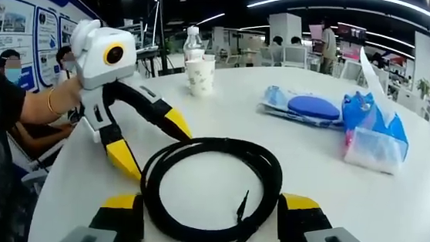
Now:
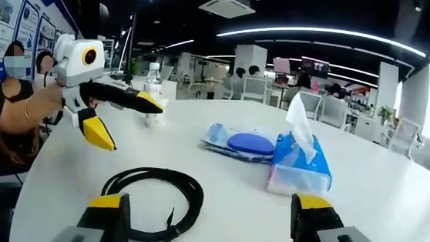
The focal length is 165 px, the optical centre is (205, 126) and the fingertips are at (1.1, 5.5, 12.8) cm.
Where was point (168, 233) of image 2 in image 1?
[241, 229]
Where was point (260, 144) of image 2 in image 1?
[323, 107]
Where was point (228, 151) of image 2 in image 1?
[292, 115]
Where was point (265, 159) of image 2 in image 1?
[333, 124]
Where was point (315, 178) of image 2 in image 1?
[392, 145]
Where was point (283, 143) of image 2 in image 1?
[351, 105]
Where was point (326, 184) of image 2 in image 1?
[401, 153]
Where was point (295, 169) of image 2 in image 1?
[375, 134]
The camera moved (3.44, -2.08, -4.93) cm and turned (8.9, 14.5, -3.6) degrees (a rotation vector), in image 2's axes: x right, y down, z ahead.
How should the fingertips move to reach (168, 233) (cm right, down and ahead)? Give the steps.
In image 1: (241, 229)
Lens distortion: too large to triangulate
Depth ≈ 13.5 cm
Right of the camera ≈ -3.6 cm
Down from the camera ≈ 10.6 cm
Offset = (right, down, depth) − fingertips = (-3.6, 10.6, 13.5) − (1.1, 5.5, 12.8) = (-4.7, 5.1, 0.7) cm
Would the fingertips close on that exact spot? no
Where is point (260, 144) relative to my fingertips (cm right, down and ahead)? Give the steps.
In image 1: (323, 107)
Lens distortion: too large to triangulate
Depth ≈ 36.6 cm
Right of the camera ≈ 12.7 cm
Down from the camera ≈ 4.2 cm
Offset = (right, down, depth) − fingertips = (12.7, 4.2, 36.6) − (1.1, 5.5, 12.8) = (11.6, -1.3, 23.8) cm
Would the fingertips close on that exact spot? no
